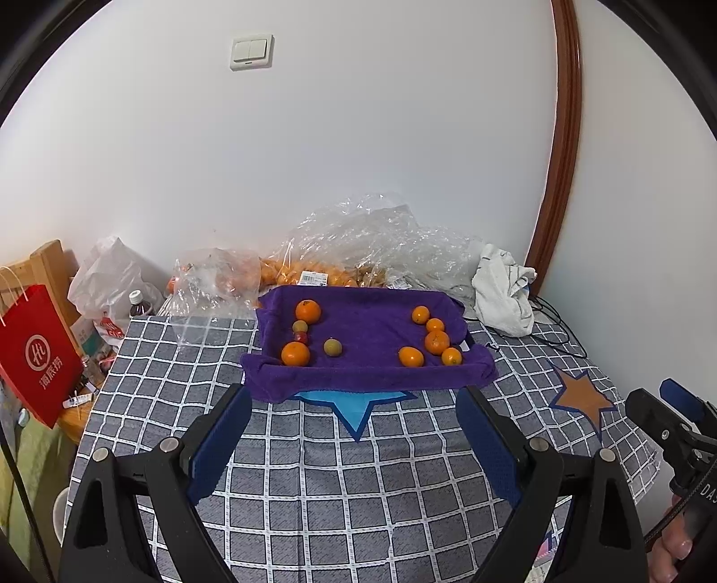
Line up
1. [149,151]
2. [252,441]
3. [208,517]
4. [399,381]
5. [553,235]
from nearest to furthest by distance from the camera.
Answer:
[208,517] → [252,441] → [399,381] → [149,151] → [553,235]

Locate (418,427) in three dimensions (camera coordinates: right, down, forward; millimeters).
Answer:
(83, 148, 324)

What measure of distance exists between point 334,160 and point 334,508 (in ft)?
1.955

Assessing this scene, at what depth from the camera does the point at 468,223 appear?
2.097 ft

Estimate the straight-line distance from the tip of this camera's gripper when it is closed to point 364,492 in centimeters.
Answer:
19.5

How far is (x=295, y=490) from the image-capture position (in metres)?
0.238

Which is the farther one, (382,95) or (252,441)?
(382,95)

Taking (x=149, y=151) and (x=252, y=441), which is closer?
(x=252, y=441)

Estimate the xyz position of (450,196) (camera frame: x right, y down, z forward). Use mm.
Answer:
(232, -277, 595)

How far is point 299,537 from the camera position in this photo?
19.7 centimetres

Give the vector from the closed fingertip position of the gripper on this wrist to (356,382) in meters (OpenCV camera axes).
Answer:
(0.003, 0.059, 0.223)

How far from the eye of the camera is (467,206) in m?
0.614

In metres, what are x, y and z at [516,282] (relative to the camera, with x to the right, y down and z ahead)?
(0.340, -0.060, 0.505)

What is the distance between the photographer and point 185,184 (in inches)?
19.29

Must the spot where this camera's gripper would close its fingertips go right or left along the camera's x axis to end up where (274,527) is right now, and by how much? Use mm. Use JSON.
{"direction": "left", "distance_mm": 79}

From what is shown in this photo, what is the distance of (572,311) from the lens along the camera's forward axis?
22.68 inches

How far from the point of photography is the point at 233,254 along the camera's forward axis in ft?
1.733

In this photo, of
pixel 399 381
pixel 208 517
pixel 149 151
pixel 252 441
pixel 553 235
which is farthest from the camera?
pixel 553 235

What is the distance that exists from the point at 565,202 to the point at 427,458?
0.740 metres

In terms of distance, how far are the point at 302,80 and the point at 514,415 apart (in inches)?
28.15

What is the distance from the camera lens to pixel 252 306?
0.462 metres

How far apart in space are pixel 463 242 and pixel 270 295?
432 mm

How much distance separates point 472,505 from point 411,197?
0.597 meters

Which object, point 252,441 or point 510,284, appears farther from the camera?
point 510,284

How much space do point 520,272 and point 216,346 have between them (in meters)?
0.590

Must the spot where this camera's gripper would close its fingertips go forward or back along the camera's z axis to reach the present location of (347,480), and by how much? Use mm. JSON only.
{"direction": "forward", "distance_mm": 127}

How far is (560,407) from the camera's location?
0.337m
